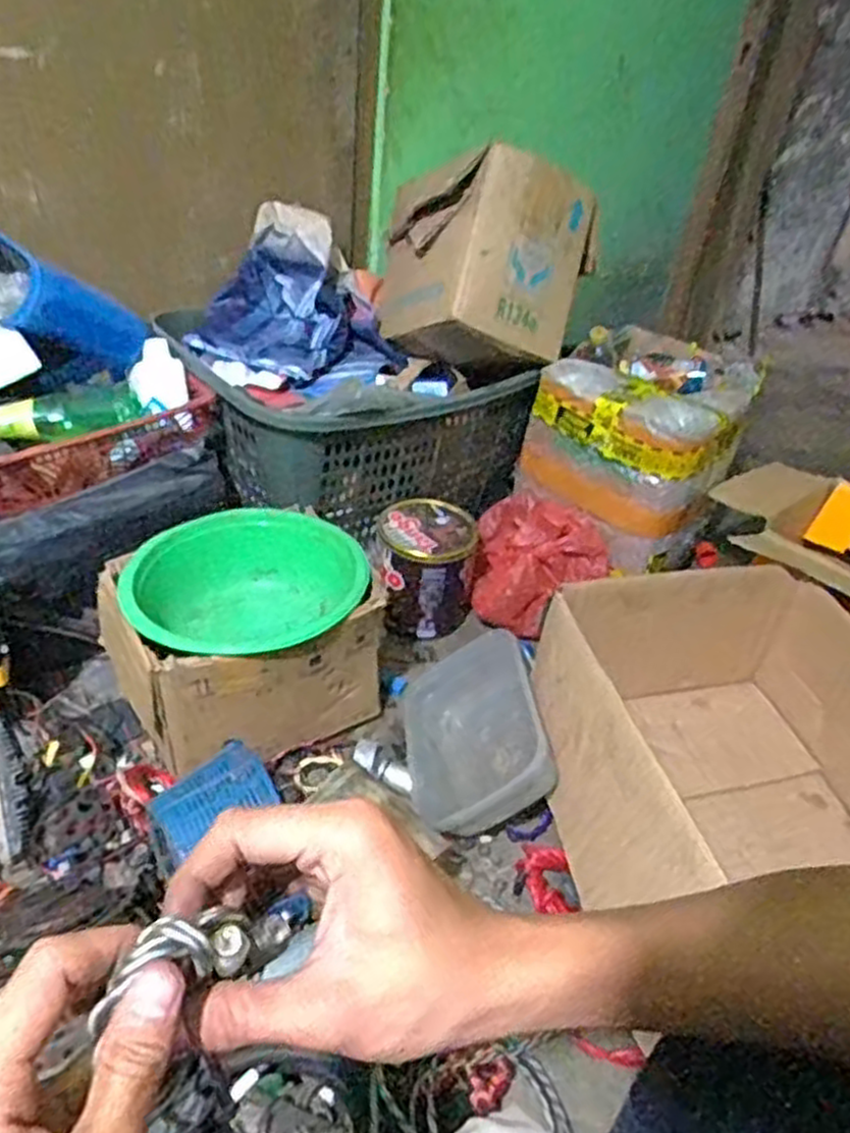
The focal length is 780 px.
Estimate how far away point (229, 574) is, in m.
0.891
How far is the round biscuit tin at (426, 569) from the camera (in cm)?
118.2
